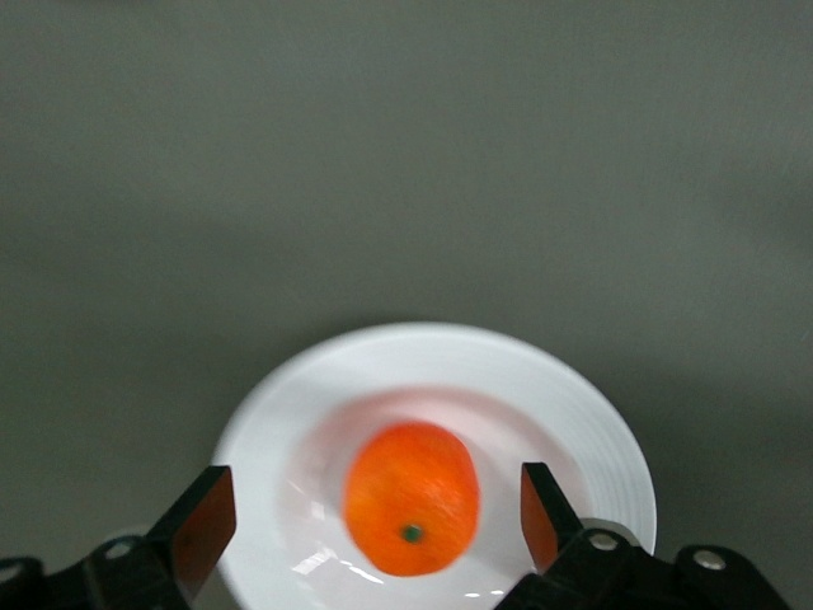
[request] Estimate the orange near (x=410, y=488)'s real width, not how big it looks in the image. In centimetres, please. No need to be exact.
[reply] 6cm, roughly.
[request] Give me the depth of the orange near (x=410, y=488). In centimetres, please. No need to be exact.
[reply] 21cm, roughly.
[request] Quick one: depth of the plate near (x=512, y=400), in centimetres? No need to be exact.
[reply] Approximately 23cm.
